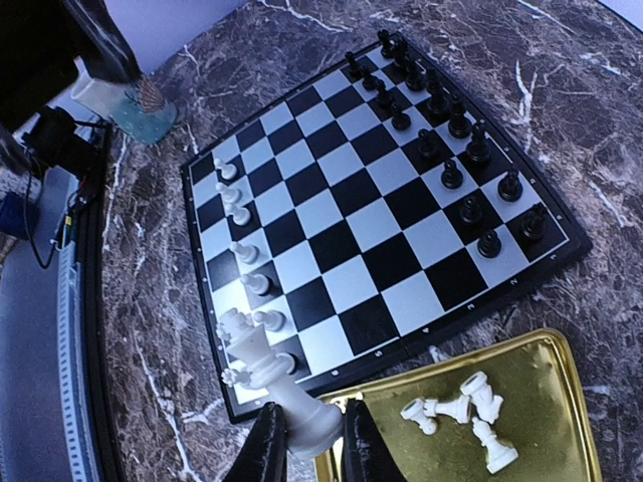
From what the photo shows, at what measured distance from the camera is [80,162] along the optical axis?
1.579ft

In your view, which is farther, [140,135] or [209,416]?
[140,135]

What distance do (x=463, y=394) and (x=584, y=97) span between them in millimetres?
262

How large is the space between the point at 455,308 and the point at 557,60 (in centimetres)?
25.9

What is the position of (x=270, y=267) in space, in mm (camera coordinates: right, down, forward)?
(-32, 20, 265)

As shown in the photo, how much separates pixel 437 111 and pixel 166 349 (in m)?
0.321

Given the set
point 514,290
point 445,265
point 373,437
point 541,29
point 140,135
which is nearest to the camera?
point 373,437

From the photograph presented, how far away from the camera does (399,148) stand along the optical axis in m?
0.255

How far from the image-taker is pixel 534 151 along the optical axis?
0.223m

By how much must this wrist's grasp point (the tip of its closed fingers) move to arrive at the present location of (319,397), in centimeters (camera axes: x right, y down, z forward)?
(0.5, 5.1, 12.0)

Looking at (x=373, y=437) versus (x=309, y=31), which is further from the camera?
(x=309, y=31)

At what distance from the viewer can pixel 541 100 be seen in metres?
0.233

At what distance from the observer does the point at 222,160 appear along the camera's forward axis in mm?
338

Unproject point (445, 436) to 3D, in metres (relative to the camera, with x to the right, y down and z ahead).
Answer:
(0.084, 0.122, 0.182)

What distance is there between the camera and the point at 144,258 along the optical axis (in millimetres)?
363

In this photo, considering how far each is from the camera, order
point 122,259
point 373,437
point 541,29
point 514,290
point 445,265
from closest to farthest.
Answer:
point 373,437, point 514,290, point 445,265, point 541,29, point 122,259

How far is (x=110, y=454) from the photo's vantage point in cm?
28.6

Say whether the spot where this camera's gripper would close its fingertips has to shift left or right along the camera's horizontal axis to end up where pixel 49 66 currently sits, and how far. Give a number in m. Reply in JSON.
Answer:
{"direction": "left", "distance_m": 0.133}

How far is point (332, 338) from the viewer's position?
22.5cm

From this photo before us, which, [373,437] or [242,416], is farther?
[242,416]

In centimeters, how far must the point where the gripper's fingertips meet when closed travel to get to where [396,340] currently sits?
12.5

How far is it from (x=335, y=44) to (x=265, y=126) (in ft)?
0.470

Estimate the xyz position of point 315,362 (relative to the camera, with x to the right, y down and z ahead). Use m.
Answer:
(0.002, 0.081, 0.223)

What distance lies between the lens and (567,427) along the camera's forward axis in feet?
0.493

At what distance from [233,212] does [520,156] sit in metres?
0.230

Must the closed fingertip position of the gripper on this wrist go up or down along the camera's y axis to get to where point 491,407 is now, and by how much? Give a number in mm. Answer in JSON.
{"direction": "down", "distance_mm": 47}

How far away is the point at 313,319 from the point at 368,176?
0.114 metres
